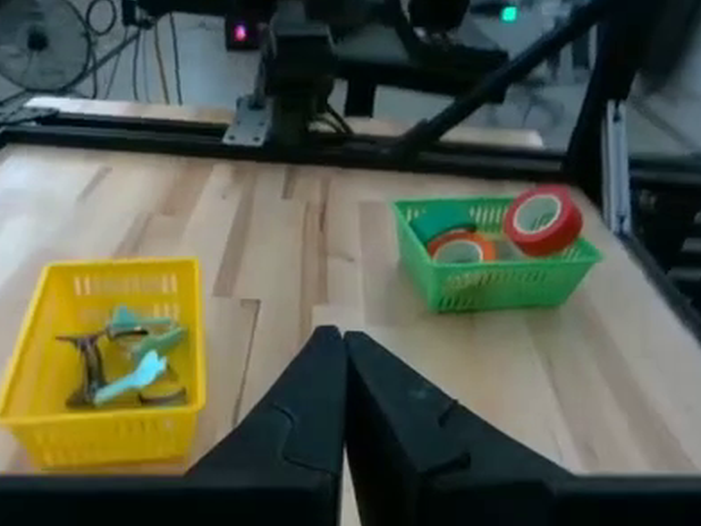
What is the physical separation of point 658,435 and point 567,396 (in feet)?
0.220

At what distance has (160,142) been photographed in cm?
78.2

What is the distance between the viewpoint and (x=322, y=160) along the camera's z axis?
78.9 cm

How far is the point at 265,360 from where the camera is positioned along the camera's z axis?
470 millimetres

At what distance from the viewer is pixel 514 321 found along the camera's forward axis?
22.64 inches

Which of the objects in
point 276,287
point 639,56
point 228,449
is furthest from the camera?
point 639,56

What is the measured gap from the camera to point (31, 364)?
370 millimetres

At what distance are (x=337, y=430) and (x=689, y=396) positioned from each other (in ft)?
1.738

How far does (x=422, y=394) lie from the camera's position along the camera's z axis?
3.16 inches

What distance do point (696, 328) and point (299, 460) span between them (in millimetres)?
618

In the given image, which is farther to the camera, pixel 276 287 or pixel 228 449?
pixel 276 287

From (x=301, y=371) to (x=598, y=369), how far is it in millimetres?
499

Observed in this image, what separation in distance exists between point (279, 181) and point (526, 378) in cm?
39.8

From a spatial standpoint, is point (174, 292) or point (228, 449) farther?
point (174, 292)

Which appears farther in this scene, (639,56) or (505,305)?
(639,56)

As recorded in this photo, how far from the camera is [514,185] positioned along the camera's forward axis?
80.2cm

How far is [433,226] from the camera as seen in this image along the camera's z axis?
604 millimetres

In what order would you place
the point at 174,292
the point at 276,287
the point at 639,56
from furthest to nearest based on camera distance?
the point at 639,56, the point at 276,287, the point at 174,292

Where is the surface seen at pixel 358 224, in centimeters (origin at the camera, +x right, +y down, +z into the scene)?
(0.8, -4.6, 69.6)

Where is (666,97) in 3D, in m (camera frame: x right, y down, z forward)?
(1.834, -0.970, 3.562)

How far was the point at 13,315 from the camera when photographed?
49.5 cm

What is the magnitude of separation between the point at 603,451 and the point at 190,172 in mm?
575

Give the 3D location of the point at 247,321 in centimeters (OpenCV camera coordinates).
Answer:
(-9.2, 5.2, 51.0)
